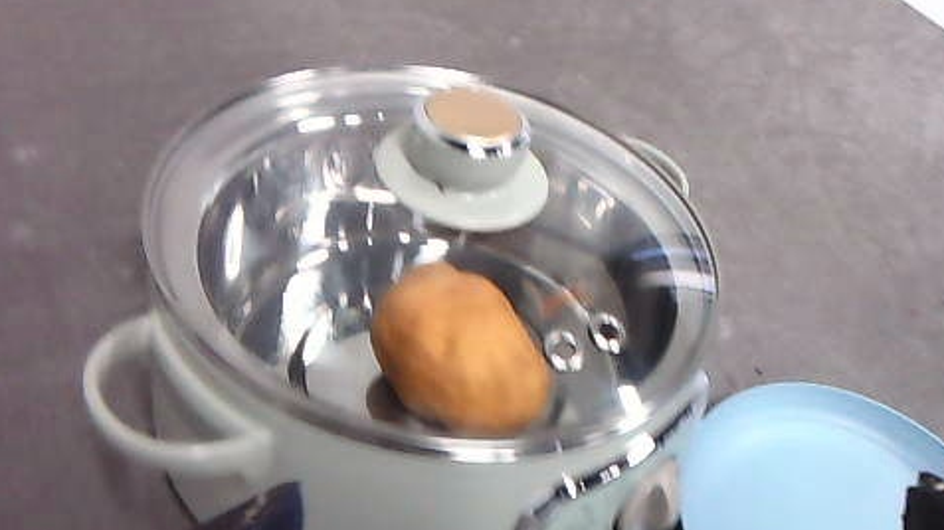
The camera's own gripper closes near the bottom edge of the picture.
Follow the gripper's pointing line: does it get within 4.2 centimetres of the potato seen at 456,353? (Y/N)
N
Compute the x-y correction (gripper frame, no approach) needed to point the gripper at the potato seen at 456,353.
left: 6.5 centimetres / down: 7.3 centimetres
